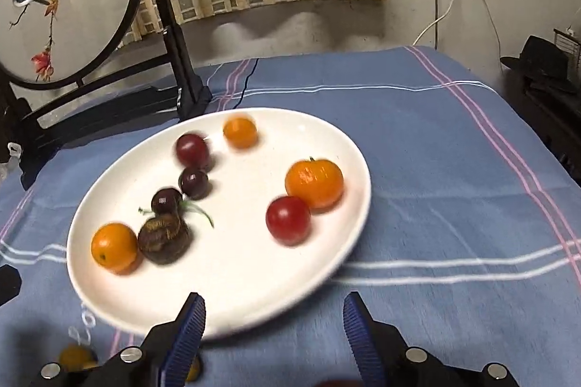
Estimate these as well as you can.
quick one: does the dark plum move right or left to get to the red tomato seen at (287, 220)?
A: left
B: right
B: right
In the frame, which way do you look from the red tomato seen at (287, 220) to find the dark plum: down or up?
A: down
B: up
B: up
Given that the red tomato seen at (287, 220) won't move, must the round embroidered screen go left or right to reach it?
A: left
B: right
B: right
Is the red tomato seen at (287, 220) less than 1 centimeter wide from edge to edge?
A: Yes
B: No
B: No
As the frame is displayed, does the dark plum sit down or up from the round embroidered screen?
A: up
B: down
B: down
Compared to the red tomato seen at (287, 220), is the brown wrinkled fruit seen at (164, 238) more to the left or to the right in this photo?
A: left
B: right
A: left
